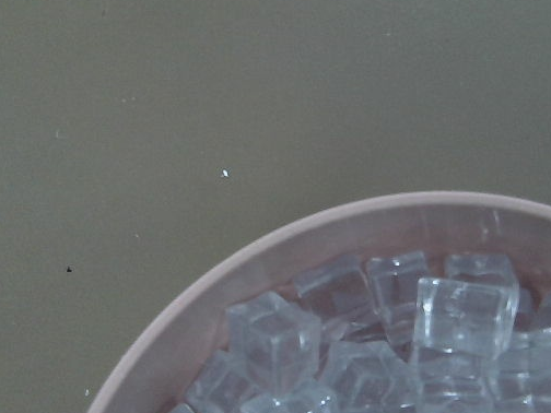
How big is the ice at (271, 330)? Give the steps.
True span ≈ 2.9 cm
Edge pixels: (252, 300), (302, 380)
Apparent span = √((302 − 252)² + (380 − 300)²) = 94 px
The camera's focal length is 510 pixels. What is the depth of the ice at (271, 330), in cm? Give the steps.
Distance from the camera = focal length × true span / apparent span = 510 × 2.9 / 94 = 15.7 cm
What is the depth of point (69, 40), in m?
0.24
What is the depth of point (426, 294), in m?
0.15
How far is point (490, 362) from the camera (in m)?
0.15
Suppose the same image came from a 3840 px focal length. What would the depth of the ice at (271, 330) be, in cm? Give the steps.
Distance from the camera = focal length × true span / apparent span = 3840 × 2.9 / 94 = 118.5 cm
